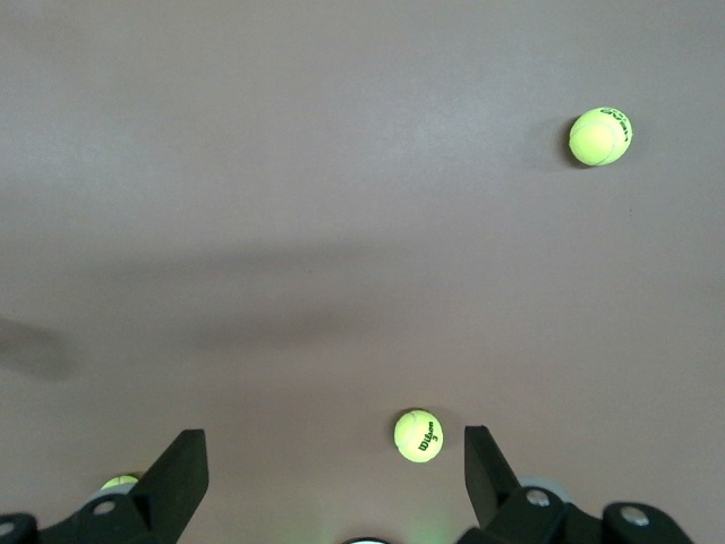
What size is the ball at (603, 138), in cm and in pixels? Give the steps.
Actual size ≈ 6.5 cm
Opposite edges: (581, 116), (620, 156)
Size in pixels = √((620 − 581)² + (156 − 116)²) = 56 px
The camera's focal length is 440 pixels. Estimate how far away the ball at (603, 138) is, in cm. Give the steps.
Distance from the camera = focal length × actual size / size in pixels = 440 × 6.5 / 56 = 51.1 cm
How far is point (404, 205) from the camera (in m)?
0.58
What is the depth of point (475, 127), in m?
0.56
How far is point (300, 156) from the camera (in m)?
0.57
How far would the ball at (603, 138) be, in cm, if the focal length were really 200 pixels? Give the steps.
Distance from the camera = focal length × actual size / size in pixels = 200 × 6.5 / 56 = 23.2 cm
